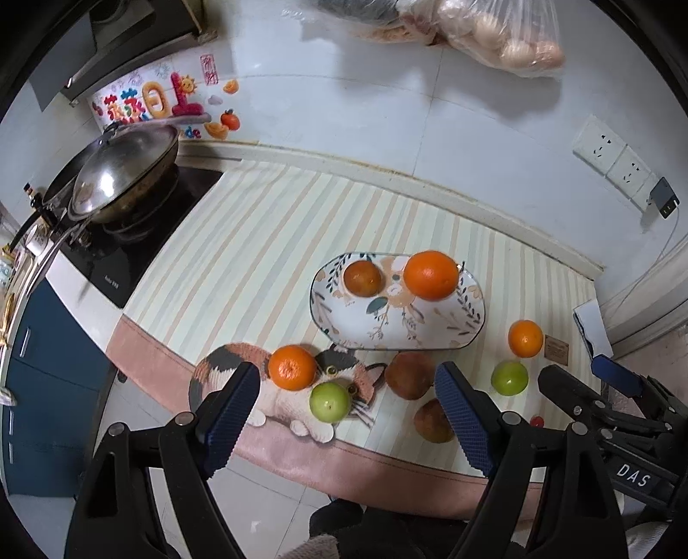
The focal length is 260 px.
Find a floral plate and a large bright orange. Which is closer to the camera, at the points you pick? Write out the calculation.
Floral plate: at (392, 321), depth ≈ 39.7 cm
Large bright orange: at (431, 274), depth ≈ 35.8 cm
Comparison: 35.8 < 39.7
Answer: large bright orange
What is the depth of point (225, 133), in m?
0.538
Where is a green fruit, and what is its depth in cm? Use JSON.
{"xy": [330, 400], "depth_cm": 29.4}
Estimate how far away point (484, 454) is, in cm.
6.3
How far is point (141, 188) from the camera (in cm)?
36.5
